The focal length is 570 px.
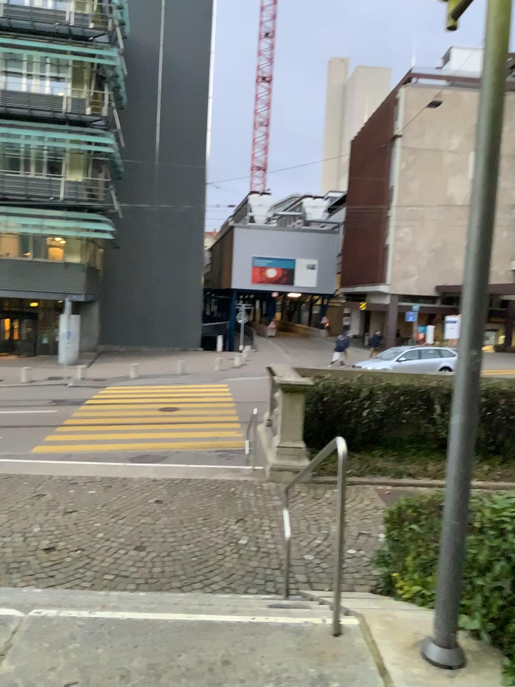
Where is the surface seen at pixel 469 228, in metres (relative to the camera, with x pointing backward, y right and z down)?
(-2.55, 0.95, -0.48)

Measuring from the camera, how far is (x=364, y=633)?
2.87 m

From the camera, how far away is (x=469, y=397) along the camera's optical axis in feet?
8.49

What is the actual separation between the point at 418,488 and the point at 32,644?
118 inches

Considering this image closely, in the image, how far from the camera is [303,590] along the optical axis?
4.62m

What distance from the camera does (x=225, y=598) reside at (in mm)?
3215

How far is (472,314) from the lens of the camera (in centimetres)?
256

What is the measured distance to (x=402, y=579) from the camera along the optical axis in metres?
3.86

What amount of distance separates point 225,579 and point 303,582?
0.68m

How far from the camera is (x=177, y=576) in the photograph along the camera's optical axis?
14.3 feet

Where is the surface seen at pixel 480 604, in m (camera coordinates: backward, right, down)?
(-3.01, 1.18, 1.41)

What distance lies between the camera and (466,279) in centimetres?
256

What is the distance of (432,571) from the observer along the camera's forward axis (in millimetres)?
3789

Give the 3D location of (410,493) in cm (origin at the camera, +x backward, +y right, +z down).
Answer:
(-451, 122, 125)
